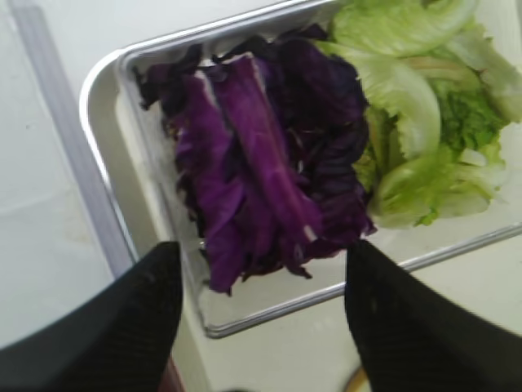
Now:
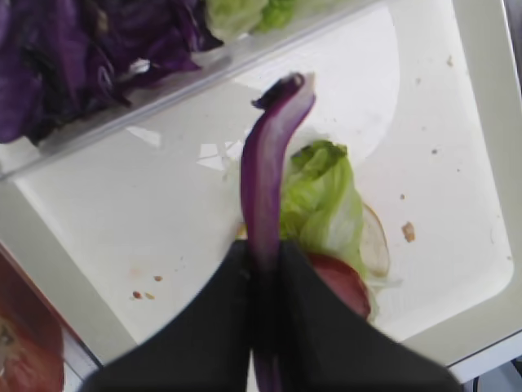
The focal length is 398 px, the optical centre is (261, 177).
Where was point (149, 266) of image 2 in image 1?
out of view
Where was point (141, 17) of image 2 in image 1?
[333, 211]
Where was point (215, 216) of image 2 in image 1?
[335, 356]
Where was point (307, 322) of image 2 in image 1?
on the gripper
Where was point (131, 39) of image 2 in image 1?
[322, 224]
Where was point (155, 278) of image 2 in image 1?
out of view
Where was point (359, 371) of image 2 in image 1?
on the gripper
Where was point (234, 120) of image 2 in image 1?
hidden
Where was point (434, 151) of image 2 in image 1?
out of view
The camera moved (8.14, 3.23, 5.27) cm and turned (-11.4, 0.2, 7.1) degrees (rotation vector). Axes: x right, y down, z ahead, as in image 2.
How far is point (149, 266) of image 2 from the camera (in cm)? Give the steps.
Same point in image 1: out of view, so can't triangulate
Depth by eye ≈ 22.2 cm
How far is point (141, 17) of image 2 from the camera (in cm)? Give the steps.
Same point in image 1: (333, 211)
Lens distortion: small
Without the rotation = (333, 211) rotated by (11.4, -0.2, -7.1) degrees = (331, 123)
Disparity in x = 331 − 141 = 190 px
Pixels from centre = 331 − 261 = 70 px
Depth = (focal length × move right − pixels from centre × move ahead) ÷ disparity = (398 × 8.14 − 70 × 5.27) ÷ 190 = (3239.72 − 368.9) ÷ 190 = 2870.82 ÷ 190 = 15.1 cm
